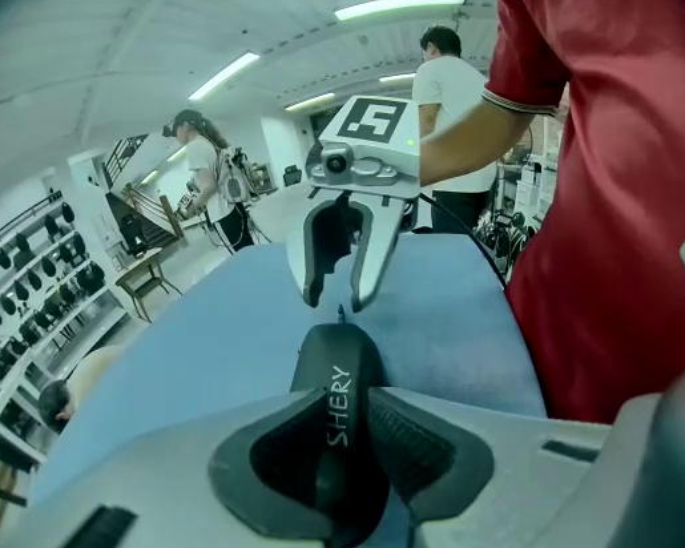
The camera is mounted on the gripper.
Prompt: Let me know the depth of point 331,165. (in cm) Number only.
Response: 16.9

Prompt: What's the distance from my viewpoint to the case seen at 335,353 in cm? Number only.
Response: 12.2

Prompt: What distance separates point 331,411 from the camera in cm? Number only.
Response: 10.7

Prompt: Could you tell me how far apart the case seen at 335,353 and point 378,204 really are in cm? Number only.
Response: 12.4

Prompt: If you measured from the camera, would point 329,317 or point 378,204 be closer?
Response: point 378,204

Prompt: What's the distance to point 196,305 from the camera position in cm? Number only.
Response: 35.3

